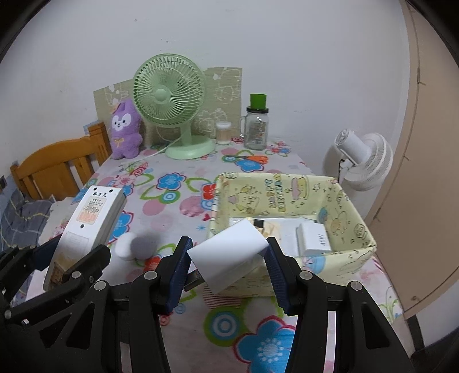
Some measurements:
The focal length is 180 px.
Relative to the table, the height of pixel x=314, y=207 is 3.9 cm.
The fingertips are 12.7 cm off the table.
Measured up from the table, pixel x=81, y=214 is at 15.1 cm.
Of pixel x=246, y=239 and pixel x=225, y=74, pixel x=246, y=239 is lower.
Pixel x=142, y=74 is 27.7 cm above the table.
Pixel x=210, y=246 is 14.7 cm above the table.
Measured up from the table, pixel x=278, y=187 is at 7.8 cm.
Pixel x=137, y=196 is 0.0 cm above the table.
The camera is 23.6 cm above the table.
